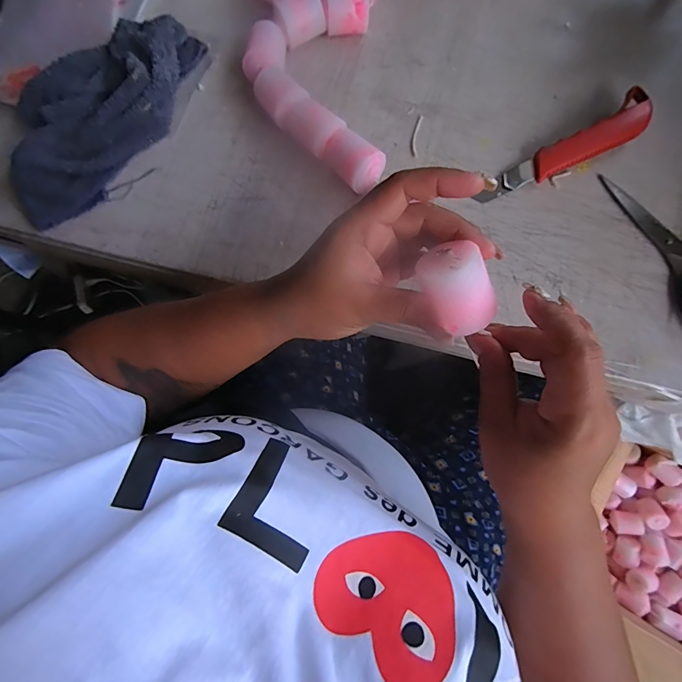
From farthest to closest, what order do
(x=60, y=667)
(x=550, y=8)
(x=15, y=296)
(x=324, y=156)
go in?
(x=15, y=296), (x=550, y=8), (x=324, y=156), (x=60, y=667)

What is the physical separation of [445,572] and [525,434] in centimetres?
8.7

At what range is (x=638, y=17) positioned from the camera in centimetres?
39.0

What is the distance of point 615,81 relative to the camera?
37.1 centimetres

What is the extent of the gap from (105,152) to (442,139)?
0.312 metres

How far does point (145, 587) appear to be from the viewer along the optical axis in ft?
0.492

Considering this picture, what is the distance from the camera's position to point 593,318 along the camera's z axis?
0.324m

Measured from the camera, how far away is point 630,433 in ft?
1.344

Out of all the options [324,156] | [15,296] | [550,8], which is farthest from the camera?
[15,296]

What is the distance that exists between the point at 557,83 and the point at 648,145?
0.103m

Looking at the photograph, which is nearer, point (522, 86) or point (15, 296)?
point (522, 86)

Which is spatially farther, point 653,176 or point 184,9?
point 184,9

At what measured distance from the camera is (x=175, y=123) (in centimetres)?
37.0

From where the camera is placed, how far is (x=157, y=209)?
357mm

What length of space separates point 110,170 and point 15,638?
0.363 m

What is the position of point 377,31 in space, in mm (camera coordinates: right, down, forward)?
(37, -313, 385)

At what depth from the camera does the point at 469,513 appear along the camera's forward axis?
39.4cm

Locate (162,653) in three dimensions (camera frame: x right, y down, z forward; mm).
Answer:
(-67, 117, 142)

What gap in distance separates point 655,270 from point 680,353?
0.074 meters

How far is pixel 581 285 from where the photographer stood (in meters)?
0.329

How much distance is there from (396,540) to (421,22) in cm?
47.2

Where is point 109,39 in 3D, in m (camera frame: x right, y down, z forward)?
(-0.222, -0.289, 0.364)

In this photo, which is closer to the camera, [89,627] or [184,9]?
[89,627]
